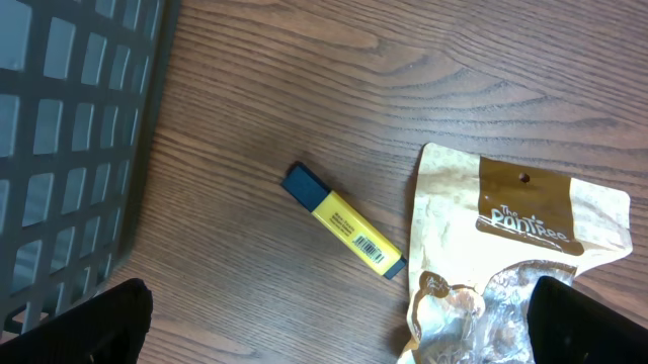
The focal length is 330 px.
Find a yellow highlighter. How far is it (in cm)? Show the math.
Pixel: (309, 190)
Opposite edges: (289, 172), (398, 271)
Size in pixels = sqrt((398 - 289)**2 + (271 - 172)**2) = 147 px
Real size ~ 11.4 cm
Distance = focal length * real size / size in pixels = 330 * 11.4 / 147 = 25.6 cm
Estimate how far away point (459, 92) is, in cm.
24.8
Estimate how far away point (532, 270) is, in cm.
23.0
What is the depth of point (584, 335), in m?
0.072
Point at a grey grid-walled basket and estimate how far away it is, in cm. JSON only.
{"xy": [84, 47], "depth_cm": 15.6}
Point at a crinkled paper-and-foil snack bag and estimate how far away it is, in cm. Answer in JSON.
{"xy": [516, 222], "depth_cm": 22.4}
